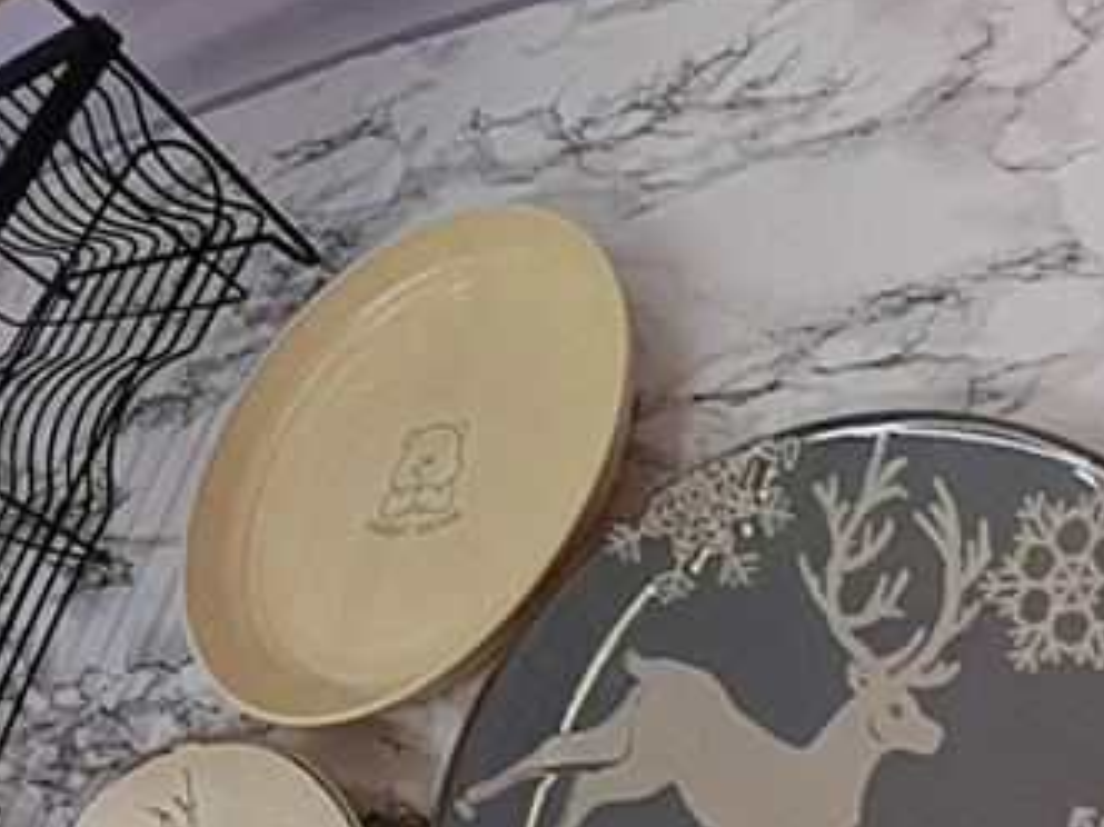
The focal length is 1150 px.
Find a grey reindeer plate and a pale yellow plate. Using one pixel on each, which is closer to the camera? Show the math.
Grey reindeer plate: at (882, 798), depth ≈ 24.7 cm
Pale yellow plate: at (408, 465), depth ≈ 40.5 cm
Depths: 24.7 < 40.5
Closer to the camera: grey reindeer plate
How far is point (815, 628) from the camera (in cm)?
27.8
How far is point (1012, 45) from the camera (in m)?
0.349
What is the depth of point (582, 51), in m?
0.491
